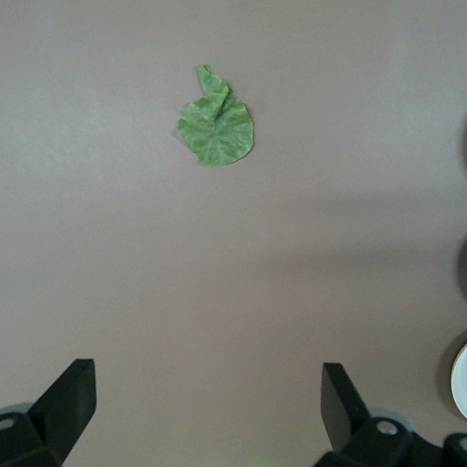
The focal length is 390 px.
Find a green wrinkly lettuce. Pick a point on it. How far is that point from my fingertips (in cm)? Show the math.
Where the fingertips would meet: pixel (209, 381), depth: about 16.4 cm
Green wrinkly lettuce: pixel (216, 126), depth: about 58.4 cm
Ahead = object depth - fingertip depth = 58.4 - 16.4 = 42.0 cm
Right of the fingertips: about -1.6 cm
Down from the fingertips: about -22.8 cm
Straight-line distance = sqrt(ahead^2 + right^2 + down^2) = sqrt(42.0^2 + (-1.6)^2 + (-22.8)^2) = 47.8 cm
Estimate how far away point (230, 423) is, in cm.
68.3
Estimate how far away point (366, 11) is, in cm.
56.1
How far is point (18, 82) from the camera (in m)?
0.574
